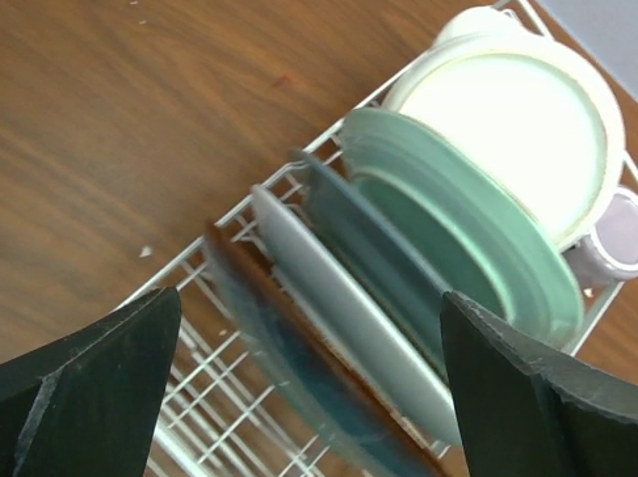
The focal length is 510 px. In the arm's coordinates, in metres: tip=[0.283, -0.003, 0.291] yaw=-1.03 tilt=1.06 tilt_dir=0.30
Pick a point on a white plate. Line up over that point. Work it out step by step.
White plate: pixel (528, 110)
Spot straight below the gripper: (250, 305)
Gap right in the image ~ 0.209 m
Gap up in the image ~ 0.138 m
Image right, in the arm's axes = (cos(yaw), sin(yaw)) = (cos(-1.03), sin(-1.03)) = (0.515, -0.857)
Image up, in the arm's axes = (-sin(yaw), cos(yaw)) = (0.857, 0.515)
Move = gap right * image right + gap up * image up = 0.209 * (0.515, -0.857) + 0.138 * (0.857, 0.515) = (0.226, -0.108) m
Goal = tip + move = (0.283, -0.003) + (0.226, -0.108) = (0.509, -0.111) m
Length of the move = sqrt(0.226**2 + (-0.108)**2) = 0.250 m
Lined up before the move (within 0.02 m)? 0.250 >= 0.02, so no
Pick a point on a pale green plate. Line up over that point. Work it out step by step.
Pale green plate: pixel (461, 219)
Spot straight below the gripper: (250, 305)
Gap right in the image ~ 0.108 m
Gap up in the image ~ 0.044 m
Image right, in the arm's axes = (cos(yaw), sin(yaw)) = (cos(-1.03), sin(-1.03)) = (0.515, -0.857)
Image up, in the arm's axes = (-sin(yaw), cos(yaw)) = (0.857, 0.515)
Move = gap right * image right + gap up * image up = 0.108 * (0.515, -0.857) + 0.044 * (0.857, 0.515) = (0.093, -0.070) m
Goal = tip + move = (0.283, -0.003) + (0.093, -0.070) = (0.376, -0.073) m
Length of the move = sqrt(0.093**2 + (-0.070)**2) = 0.116 m
Lined up before the move (within 0.02 m)? 0.116 >= 0.02, so no
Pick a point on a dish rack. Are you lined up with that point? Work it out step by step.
Dish rack: pixel (244, 465)
Spot straight below the gripper: (250, 305)
Gap right in the image ~ 0.056 m
Gap up in the image ~ -0.125 m
Image right, in the arm's axes = (cos(yaw), sin(yaw)) = (cos(-1.03), sin(-1.03)) = (0.515, -0.857)
Image up, in the arm's axes = (-sin(yaw), cos(yaw)) = (0.857, 0.515)
Move = gap right * image right + gap up * image up = 0.056 * (0.515, -0.857) + (-0.125) * (0.857, 0.515) = (-0.078, -0.112) m
Goal = tip + move = (0.283, -0.003) + (-0.078, -0.112) = (0.205, -0.115) m
Length of the move = sqrt((-0.078)**2 + (-0.112)**2) = 0.136 m
Lined up (within 0.02 m)? 0.136 >= 0.02, so no
